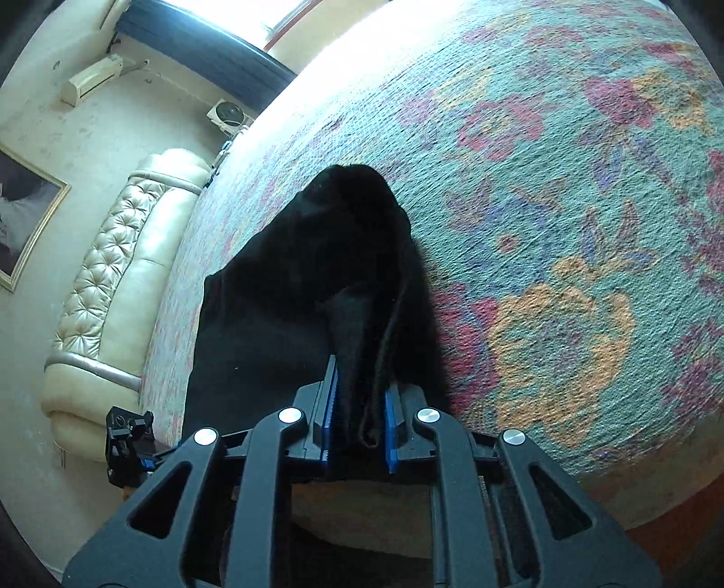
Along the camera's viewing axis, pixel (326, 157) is 34 centimetres out.
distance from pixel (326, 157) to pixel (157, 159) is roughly 209 centimetres
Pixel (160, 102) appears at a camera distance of 189 centimetres.
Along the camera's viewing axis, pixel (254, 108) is 260 centimetres out.
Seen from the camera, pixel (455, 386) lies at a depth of 13 centimetres.
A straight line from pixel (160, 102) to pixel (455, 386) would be 357 centimetres long.
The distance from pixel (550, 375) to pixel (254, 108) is 360 centimetres.
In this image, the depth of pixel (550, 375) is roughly 10 centimetres.
